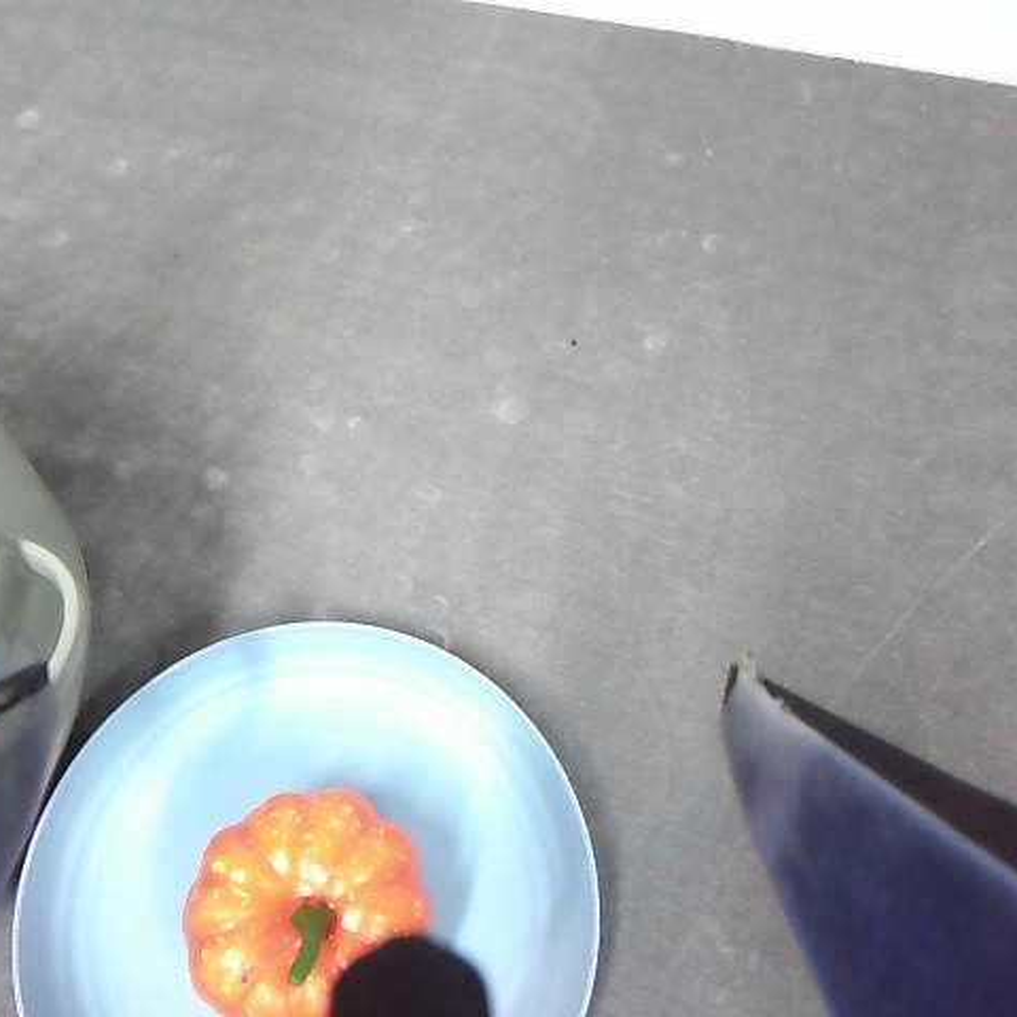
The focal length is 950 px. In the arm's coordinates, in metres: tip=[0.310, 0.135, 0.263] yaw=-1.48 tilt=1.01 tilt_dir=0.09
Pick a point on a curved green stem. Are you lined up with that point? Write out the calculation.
Curved green stem: at (314, 920)
Spot straight below the gripper: (382, 1002)
Offset right in the picture ≈ -0.021 m
Offset up in the picture ≈ 0.012 m
Picture right, in the arm's axes = (cos(yaw), sin(yaw)) = (cos(-1.48), sin(-1.48)) = (0.091, -0.996)
Picture up, in the arm's axes = (-sin(yaw), cos(yaw)) = (0.996, 0.091)
Move = offset right · picture right + offset up · picture up = -0.021 · (0.091, -0.996) + 0.012 · (0.996, 0.091) = (0.010, 0.022) m
Target = tip + move = (0.310, 0.135) + (0.010, 0.022) = (0.320, 0.157) m
Distance to move = √(0.010² + 0.022²) = 0.024 m
Lined up (within 0.02 m)? 0.024 ≥ 0.02, so no
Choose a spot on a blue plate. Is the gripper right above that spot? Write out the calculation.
Blue plate: at (314, 704)
Spot straight below the gripper: (382, 1002)
Offset right in the picture ≈ -0.030 m
Offset up in the picture ≈ 0.106 m
Picture right, in the arm's axes = (cos(yaw), sin(yaw)) = (cos(-1.48), sin(-1.48)) = (0.091, -0.996)
Picture up, in the arm's axes = (-sin(yaw), cos(yaw)) = (0.996, 0.091)
Move = offset right · picture right + offset up · picture up = -0.030 · (0.091, -0.996) + 0.106 · (0.996, 0.091) = (0.103, 0.040) m
Target = tip + move = (0.310, 0.135) + (0.103, 0.040) = (0.413, 0.175) m
Distance to move = √(0.103² + 0.040²) = 0.110 m
Lined up (within 0.02 m)? 0.110 ≥ 0.02, so no
